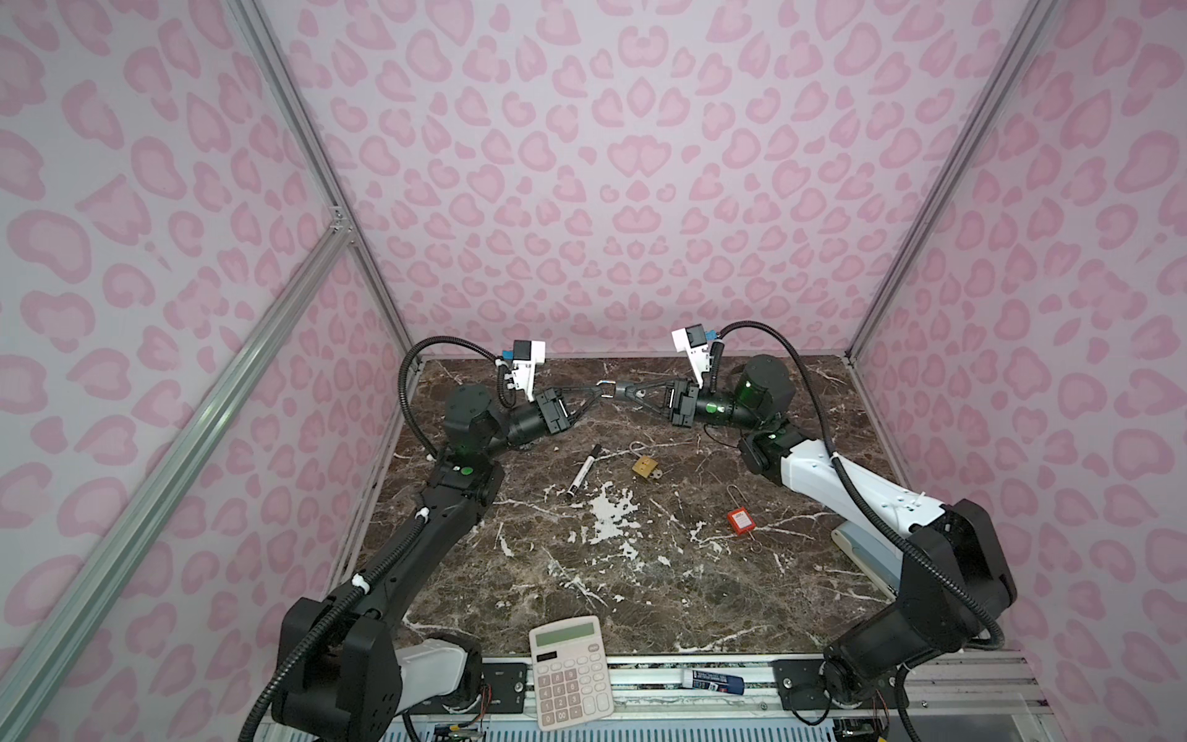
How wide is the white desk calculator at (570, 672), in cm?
11.8
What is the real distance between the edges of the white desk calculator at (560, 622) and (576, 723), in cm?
14.3
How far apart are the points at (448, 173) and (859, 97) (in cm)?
76.8
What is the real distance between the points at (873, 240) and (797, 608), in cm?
78.8
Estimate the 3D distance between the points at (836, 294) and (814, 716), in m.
0.883
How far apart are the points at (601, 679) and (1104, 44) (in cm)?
117.5
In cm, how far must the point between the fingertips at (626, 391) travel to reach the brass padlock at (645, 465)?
34.5
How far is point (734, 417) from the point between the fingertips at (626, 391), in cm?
16.2
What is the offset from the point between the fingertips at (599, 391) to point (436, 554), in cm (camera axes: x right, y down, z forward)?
-18.0, 18.6, -18.0
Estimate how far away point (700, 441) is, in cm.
106.1
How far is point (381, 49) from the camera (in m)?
0.753
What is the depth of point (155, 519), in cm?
54.1
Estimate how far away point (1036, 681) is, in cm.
75.3
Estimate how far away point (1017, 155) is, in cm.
77.5
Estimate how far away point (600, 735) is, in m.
0.713
